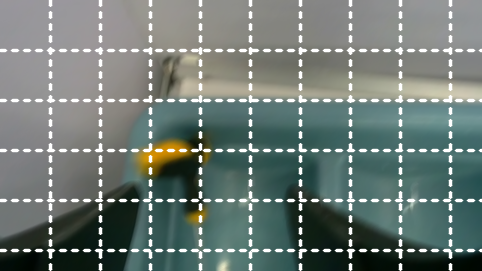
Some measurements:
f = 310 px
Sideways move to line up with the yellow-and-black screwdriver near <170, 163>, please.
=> left 2.7cm
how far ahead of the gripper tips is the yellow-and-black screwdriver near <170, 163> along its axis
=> 3.6cm
